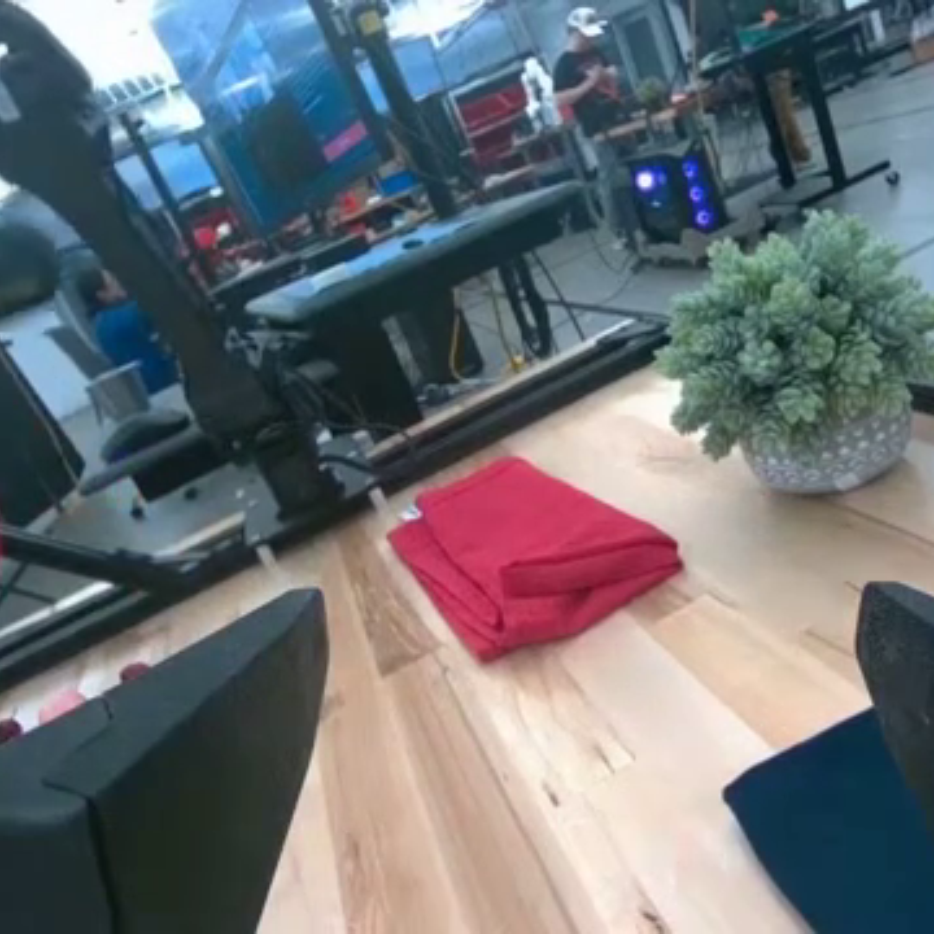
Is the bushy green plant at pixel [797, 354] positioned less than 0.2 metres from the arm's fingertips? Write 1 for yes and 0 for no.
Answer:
0
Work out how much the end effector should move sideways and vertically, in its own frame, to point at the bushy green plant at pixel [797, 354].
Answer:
0.125 metres to the right / 0.033 metres down
